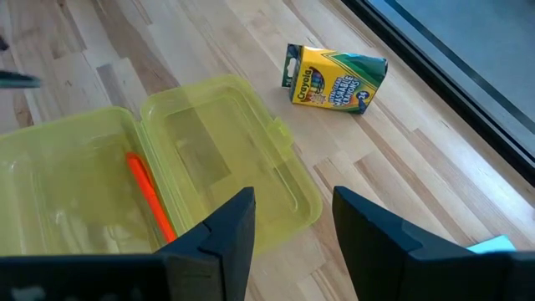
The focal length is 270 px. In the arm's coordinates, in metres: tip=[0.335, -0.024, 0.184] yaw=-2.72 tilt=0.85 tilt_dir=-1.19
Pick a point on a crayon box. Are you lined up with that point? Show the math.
Crayon box: pixel (333, 80)
Where the gripper would land, going straight down: (274, 256)
Offset right in the picture ≈ 0.068 m
Offset up in the picture ≈ 0.190 m
Picture right, in the arm's axes = (cos(yaw), sin(yaw)) = (cos(-2.72), sin(-2.72)) = (-0.912, -0.409)
Picture up, in the arm's axes = (-sin(yaw), cos(yaw)) = (0.409, -0.912)
Move = offset right * picture right + offset up * picture up = 0.068 * (-0.912, -0.409) + 0.190 * (0.409, -0.912) = (0.016, -0.201) m
Target = tip + move = (0.335, -0.024) + (0.016, -0.201) = (0.351, -0.225) m
Length of the move = sqrt(0.016^2 + (-0.201)^2) = 0.202 m
Lined up (within 0.02 m)? 0.202 >= 0.02, so no
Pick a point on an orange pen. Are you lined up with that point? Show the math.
Orange pen: pixel (135, 160)
Where the gripper would land, going straight down: (274, 256)
Offset right in the picture ≈ -0.161 m
Offset up in the picture ≈ 0.101 m
Picture right, in the arm's axes = (cos(yaw), sin(yaw)) = (cos(-2.72), sin(-2.72)) = (-0.912, -0.409)
Picture up, in the arm's axes = (-sin(yaw), cos(yaw)) = (0.409, -0.912)
Move = offset right * picture right + offset up * picture up = -0.161 * (-0.912, -0.409) + 0.101 * (0.409, -0.912) = (0.188, -0.026) m
Target = tip + move = (0.335, -0.024) + (0.188, -0.026) = (0.523, -0.050) m
Length of the move = sqrt(0.188^2 + (-0.026)^2) = 0.190 m
Lined up (within 0.02 m)? 0.190 >= 0.02, so no
